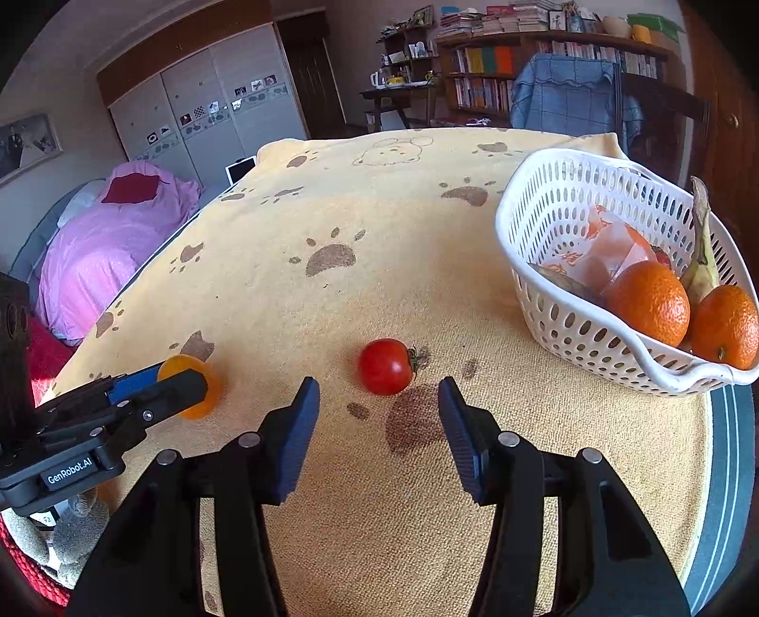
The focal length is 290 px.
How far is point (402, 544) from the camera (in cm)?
9.7
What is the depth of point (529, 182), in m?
0.146
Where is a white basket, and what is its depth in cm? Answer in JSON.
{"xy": [560, 304], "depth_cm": 8.2}
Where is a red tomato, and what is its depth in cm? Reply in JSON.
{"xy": [385, 367], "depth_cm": 13.8}
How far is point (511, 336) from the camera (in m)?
0.155
